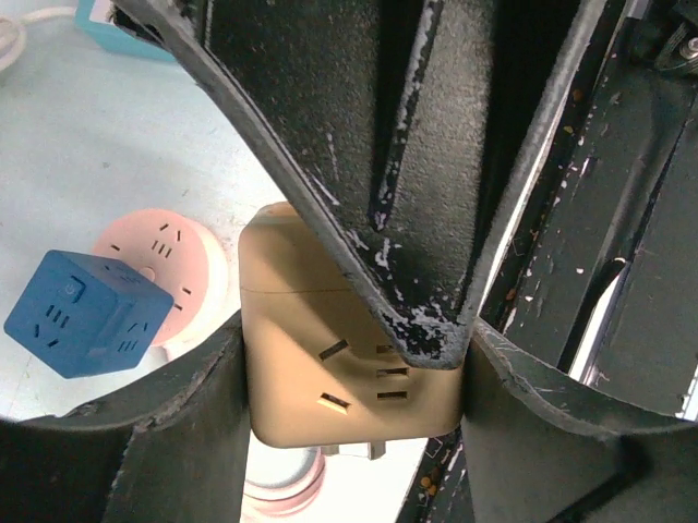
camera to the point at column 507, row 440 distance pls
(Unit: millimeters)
about 90 mm
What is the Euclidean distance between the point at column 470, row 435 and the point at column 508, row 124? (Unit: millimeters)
about 82 mm
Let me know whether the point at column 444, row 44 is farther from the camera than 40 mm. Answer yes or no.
yes
